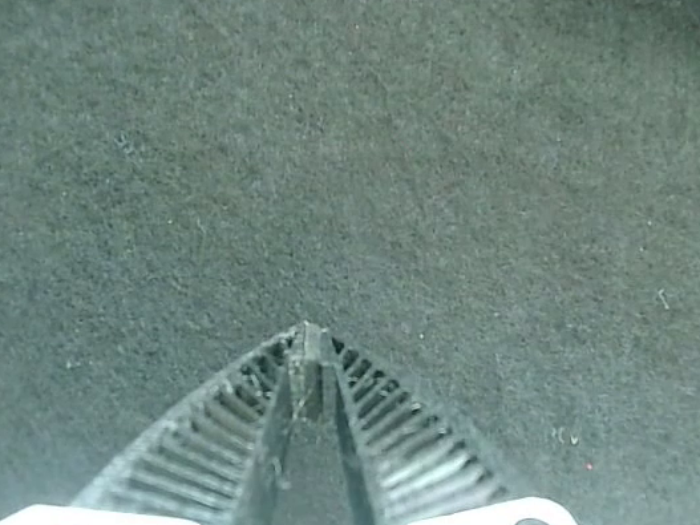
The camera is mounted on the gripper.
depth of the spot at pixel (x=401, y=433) About 0.100 metres.
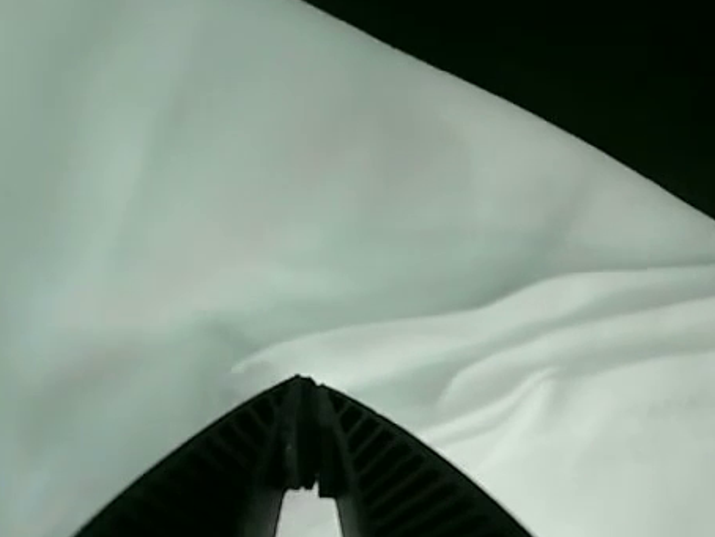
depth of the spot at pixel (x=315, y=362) About 0.148 metres.
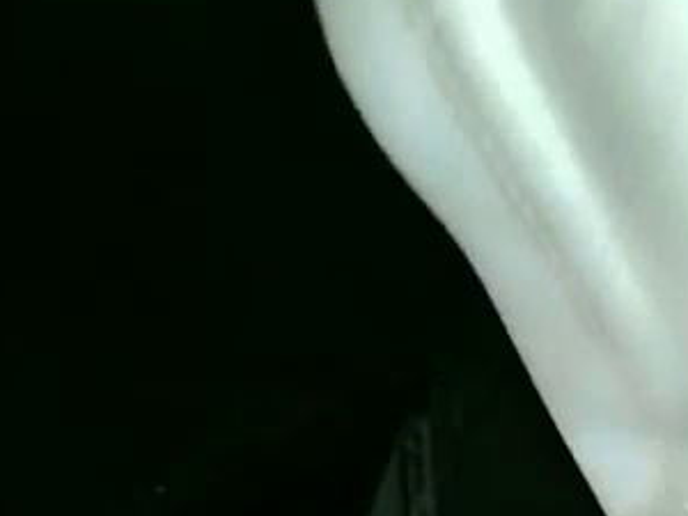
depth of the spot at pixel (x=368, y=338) About 0.135 metres.
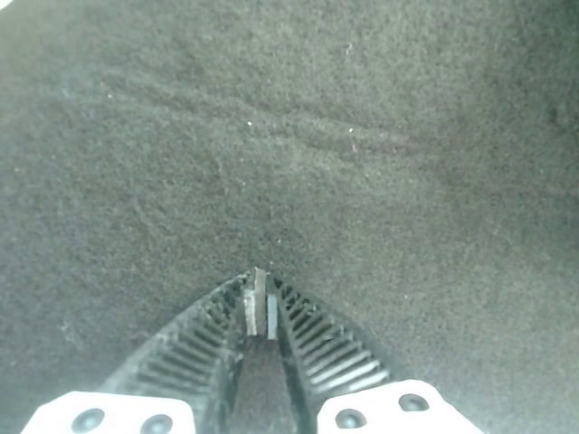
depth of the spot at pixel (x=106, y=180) About 0.132 metres.
